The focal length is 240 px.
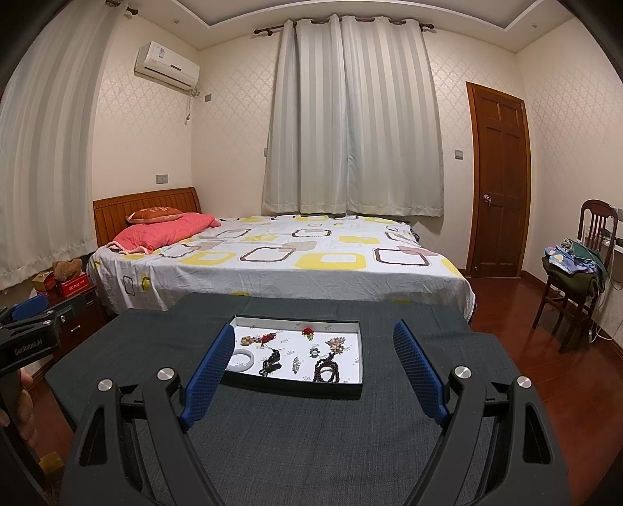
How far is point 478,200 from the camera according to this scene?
1.861m

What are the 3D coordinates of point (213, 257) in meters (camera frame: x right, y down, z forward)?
(-0.463, -0.020, 1.027)

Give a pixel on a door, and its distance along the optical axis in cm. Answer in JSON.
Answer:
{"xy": [500, 183], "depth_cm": 176.3}

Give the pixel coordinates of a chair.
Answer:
[568,303]

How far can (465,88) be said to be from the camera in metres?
1.539

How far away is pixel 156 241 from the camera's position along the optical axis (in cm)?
123.0

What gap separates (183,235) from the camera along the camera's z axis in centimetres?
148.0

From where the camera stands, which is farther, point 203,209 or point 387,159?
point 203,209

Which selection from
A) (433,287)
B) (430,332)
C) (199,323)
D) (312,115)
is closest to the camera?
(430,332)

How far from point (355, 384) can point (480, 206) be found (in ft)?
7.482

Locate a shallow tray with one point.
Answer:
(352, 380)

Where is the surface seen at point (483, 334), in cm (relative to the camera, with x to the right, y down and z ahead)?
(43.4, 19.0, 48.5)

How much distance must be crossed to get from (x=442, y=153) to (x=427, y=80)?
0.741 m

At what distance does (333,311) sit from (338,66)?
7.025 ft

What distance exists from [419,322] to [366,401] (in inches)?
12.92

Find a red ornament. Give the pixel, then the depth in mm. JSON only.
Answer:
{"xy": [308, 331], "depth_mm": 571}

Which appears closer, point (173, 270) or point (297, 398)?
point (297, 398)

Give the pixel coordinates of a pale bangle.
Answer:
[245,359]

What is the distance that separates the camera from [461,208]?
1934mm

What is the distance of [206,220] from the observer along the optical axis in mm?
1765

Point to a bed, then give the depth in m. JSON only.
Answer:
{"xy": [273, 253], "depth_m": 1.041}

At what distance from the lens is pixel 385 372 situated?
1.401ft

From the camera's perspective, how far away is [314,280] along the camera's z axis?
0.799 m
